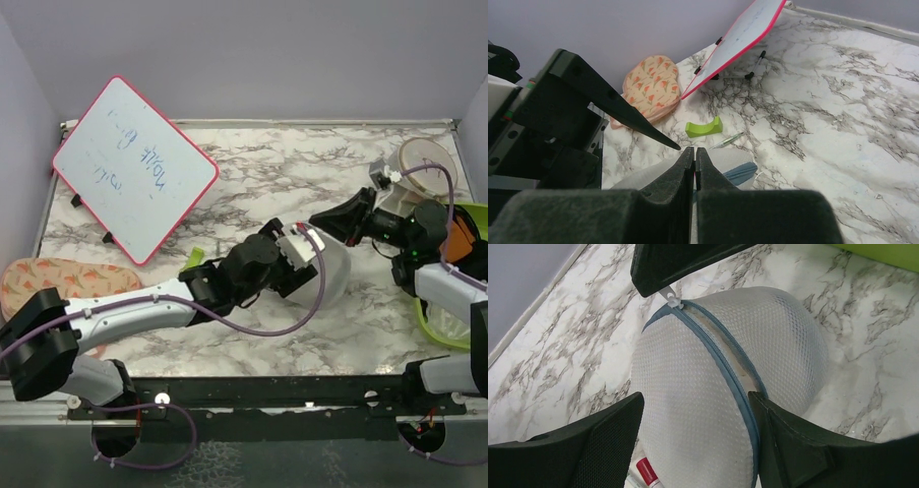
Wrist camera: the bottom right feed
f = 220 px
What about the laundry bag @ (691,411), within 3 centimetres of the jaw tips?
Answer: Yes.
